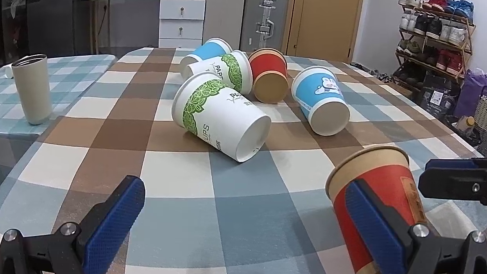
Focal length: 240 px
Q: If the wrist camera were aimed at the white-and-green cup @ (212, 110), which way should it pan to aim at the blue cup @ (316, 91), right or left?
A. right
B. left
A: A
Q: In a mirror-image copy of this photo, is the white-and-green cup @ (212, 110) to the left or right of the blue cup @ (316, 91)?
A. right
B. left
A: A
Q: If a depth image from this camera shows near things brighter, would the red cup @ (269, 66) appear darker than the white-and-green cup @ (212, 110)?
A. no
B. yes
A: B
